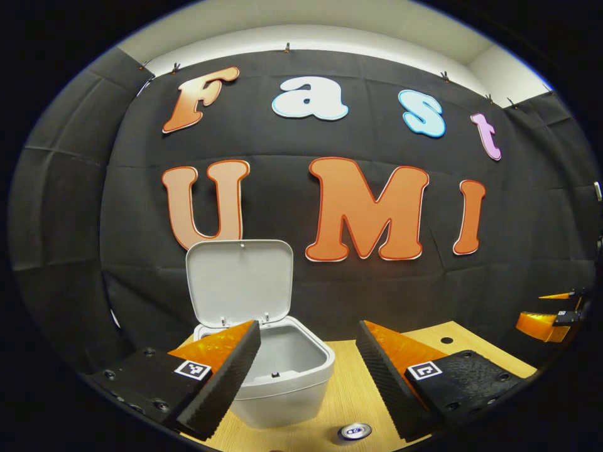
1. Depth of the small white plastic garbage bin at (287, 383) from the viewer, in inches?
approximately 7.9 in
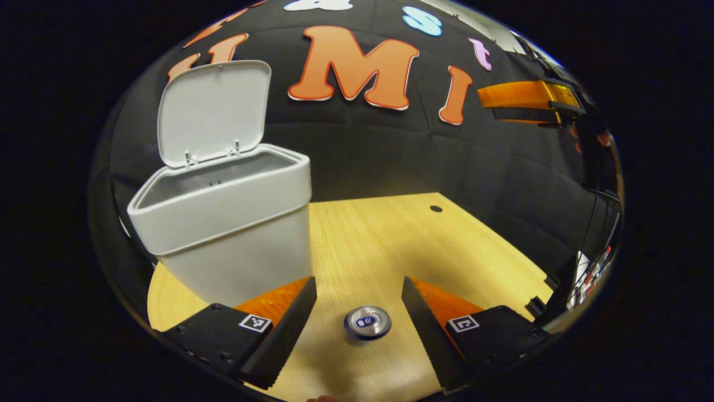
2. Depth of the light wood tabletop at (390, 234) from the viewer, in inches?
approximately 21.1 in
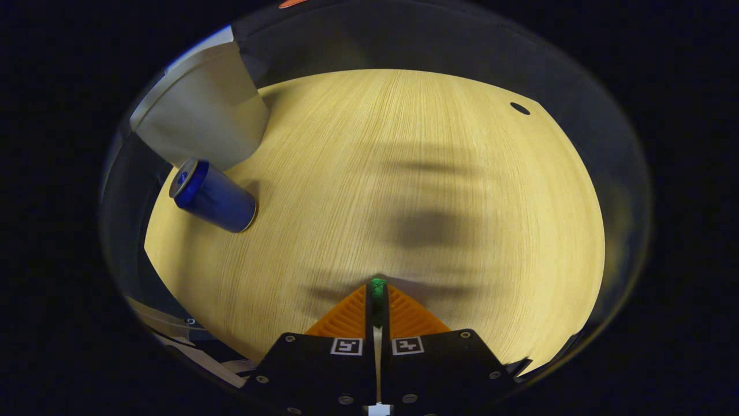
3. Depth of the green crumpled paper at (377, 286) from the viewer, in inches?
approximately 5.1 in
